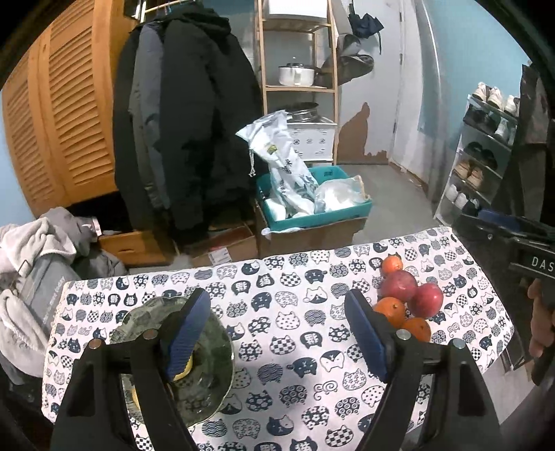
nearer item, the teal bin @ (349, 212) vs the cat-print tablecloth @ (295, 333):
The cat-print tablecloth.
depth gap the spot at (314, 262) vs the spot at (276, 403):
0.205 meters.
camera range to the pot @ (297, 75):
0.648 meters.
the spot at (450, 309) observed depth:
0.337 meters.
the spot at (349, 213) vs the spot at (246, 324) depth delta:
0.294 meters.
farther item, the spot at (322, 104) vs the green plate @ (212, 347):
The spot at (322, 104).
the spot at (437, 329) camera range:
0.310 meters.
